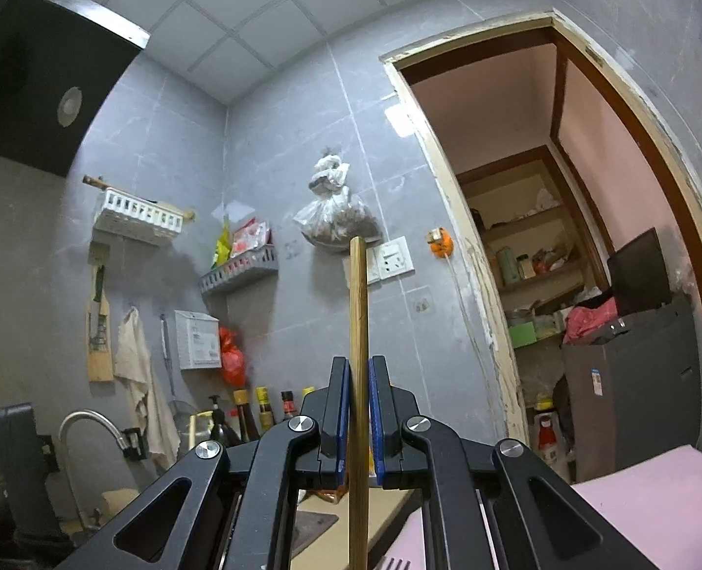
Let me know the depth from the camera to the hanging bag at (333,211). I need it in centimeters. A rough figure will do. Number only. 71
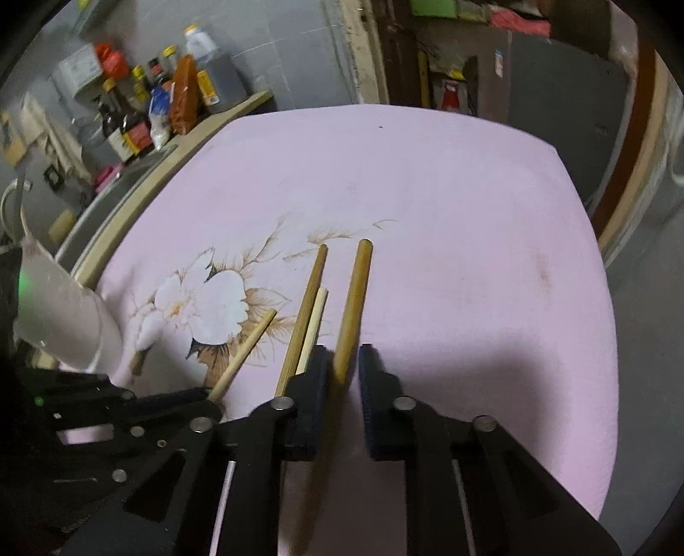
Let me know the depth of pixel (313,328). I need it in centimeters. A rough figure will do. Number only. 13
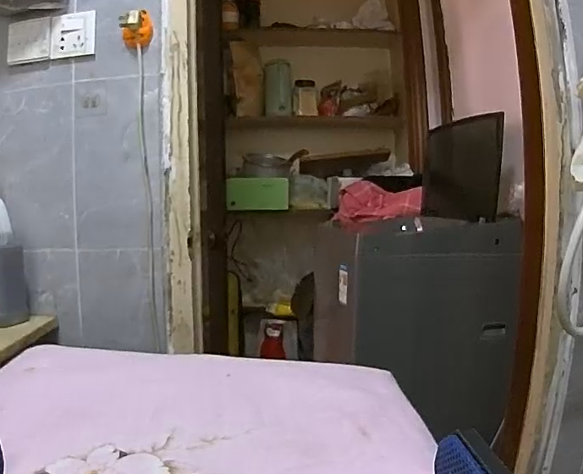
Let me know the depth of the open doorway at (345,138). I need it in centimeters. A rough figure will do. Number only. 217
